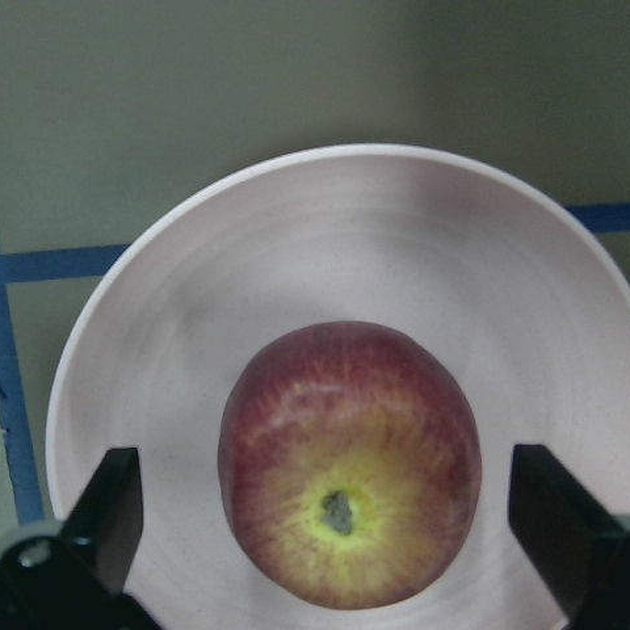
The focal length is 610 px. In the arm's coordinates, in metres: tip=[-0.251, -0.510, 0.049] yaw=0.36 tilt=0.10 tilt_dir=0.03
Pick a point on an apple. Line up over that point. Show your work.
Apple: pixel (348, 479)
Spot straight below the gripper: (324, 461)
Gap right in the picture ≈ 0.004 m
Gap up in the picture ≈ 0.000 m
Picture right, in the arm's axes = (cos(yaw), sin(yaw)) = (cos(0.36), sin(0.36)) = (0.936, 0.352)
Picture up, in the arm's axes = (-sin(yaw), cos(yaw)) = (-0.352, 0.936)
Move = gap right * picture right + gap up * picture up = 0.004 * (0.936, 0.352) + 0.000 * (-0.352, 0.936) = (0.004, 0.001) m
Target = tip + move = (-0.251, -0.510) + (0.004, 0.001) = (-0.247, -0.509) m
Distance to move = sqrt(0.004^2 + 0.001^2) = 0.004 m
Lined up before moving (within 0.02 m)? 0.004 < 0.02, so yes
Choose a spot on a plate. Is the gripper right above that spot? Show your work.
Plate: pixel (374, 223)
Spot straight below the gripper: (324, 461)
Gap right in the picture ≈ 0.023 m
Gap up in the picture ≈ 0.055 m
Picture right, in the arm's axes = (cos(yaw), sin(yaw)) = (cos(0.36), sin(0.36)) = (0.936, 0.352)
Picture up, in the arm's axes = (-sin(yaw), cos(yaw)) = (-0.352, 0.936)
Move = gap right * picture right + gap up * picture up = 0.023 * (0.936, 0.352) + 0.055 * (-0.352, 0.936) = (0.002, 0.060) m
Target = tip + move = (-0.251, -0.510) + (0.002, 0.060) = (-0.249, -0.450) m
Distance to move = sqrt(0.002^2 + 0.060^2) = 0.060 m
Lined up (within 0.02 m)? 0.060 >= 0.02, so no
